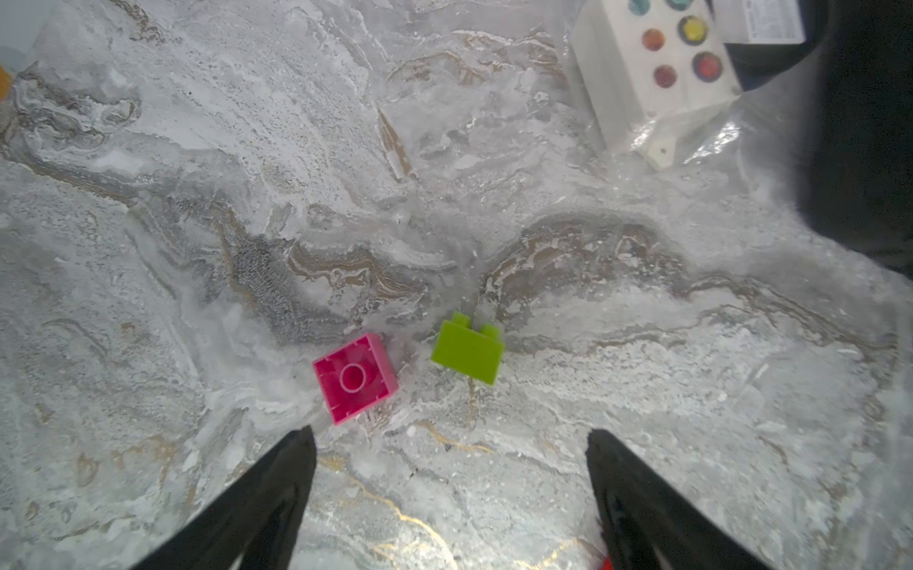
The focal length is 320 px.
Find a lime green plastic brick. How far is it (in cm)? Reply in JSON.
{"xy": [467, 351], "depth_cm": 15.1}
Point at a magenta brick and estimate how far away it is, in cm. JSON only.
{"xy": [356, 376], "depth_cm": 16.6}
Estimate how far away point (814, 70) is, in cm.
20.3
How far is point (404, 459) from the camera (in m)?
0.173
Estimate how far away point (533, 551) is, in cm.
16.1
